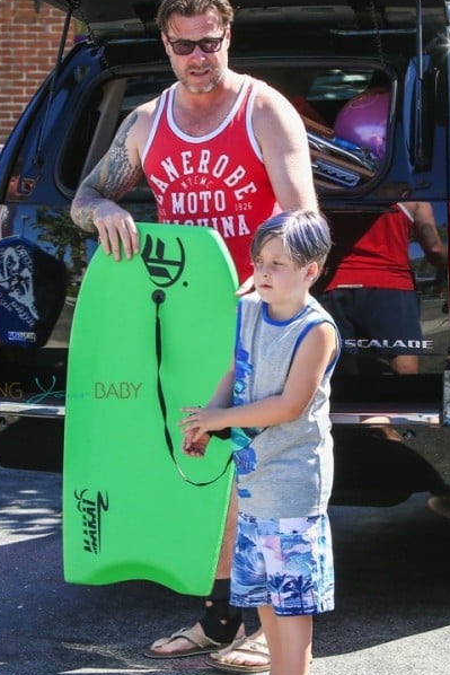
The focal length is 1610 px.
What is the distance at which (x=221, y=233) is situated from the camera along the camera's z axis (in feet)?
15.1

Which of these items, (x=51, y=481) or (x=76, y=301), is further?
(x=51, y=481)

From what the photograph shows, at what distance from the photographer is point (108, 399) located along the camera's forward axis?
15.3 feet

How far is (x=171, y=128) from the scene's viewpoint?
4626mm

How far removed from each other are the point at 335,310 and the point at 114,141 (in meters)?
0.83

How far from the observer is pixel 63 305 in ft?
17.1

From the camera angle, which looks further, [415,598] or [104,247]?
[415,598]

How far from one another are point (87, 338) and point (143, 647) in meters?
0.97

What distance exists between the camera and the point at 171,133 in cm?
462

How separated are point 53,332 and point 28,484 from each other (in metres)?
2.34

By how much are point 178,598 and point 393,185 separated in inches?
64.0

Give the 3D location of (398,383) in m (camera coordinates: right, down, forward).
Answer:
(0.52, 0.14, 4.80)

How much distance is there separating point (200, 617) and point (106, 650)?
416 mm

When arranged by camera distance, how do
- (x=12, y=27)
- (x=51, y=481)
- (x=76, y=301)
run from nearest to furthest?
(x=76, y=301)
(x=51, y=481)
(x=12, y=27)

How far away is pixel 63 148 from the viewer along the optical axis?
5.39 m

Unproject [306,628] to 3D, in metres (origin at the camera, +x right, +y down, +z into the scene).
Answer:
(0.21, 0.74, 4.09)

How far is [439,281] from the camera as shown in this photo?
186 inches

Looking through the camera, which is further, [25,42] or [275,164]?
[25,42]

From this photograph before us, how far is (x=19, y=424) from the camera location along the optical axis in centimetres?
509

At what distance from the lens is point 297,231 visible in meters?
4.04

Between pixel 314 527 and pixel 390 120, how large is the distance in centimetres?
143

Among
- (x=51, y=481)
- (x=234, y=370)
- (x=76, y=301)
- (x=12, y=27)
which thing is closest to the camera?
(x=234, y=370)

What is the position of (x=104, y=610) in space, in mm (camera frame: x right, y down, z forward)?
(-397, 895, 5298)
